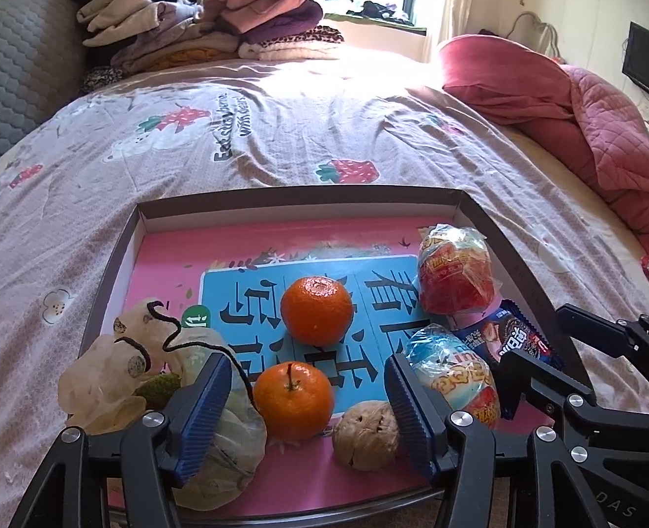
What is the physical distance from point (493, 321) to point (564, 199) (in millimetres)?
319

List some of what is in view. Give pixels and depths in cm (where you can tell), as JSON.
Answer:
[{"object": "shallow pink-lined box tray", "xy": [296, 201], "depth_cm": 24.7}, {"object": "pale drawstring pouch", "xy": [119, 376], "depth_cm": 8.7}, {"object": "red quilt", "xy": [586, 105]}, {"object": "pink strawberry-print sheet", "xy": [267, 139], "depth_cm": 35.6}, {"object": "walnut", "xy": [366, 435], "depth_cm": 11.4}]

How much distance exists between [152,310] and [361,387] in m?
0.114

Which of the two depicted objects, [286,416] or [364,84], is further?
[364,84]

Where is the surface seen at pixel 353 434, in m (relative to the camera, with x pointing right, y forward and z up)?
(0.013, 0.116, -0.073)

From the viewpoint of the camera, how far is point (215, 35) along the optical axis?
0.804 meters

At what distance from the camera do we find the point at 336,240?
0.785 ft

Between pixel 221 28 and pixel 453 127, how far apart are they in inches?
35.63

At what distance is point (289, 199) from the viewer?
0.245 metres

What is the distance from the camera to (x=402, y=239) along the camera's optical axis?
0.248m

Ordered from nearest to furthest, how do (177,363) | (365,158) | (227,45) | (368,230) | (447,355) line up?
1. (177,363)
2. (447,355)
3. (368,230)
4. (365,158)
5. (227,45)

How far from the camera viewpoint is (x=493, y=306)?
0.662ft

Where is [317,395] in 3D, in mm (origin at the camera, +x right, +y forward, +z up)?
(-3, 125, -58)

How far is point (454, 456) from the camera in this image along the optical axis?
0.205 feet

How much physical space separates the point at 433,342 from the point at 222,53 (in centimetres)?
112.0

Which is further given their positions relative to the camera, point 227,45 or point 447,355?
point 227,45

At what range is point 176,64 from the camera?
79.6cm

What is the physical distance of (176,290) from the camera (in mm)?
192
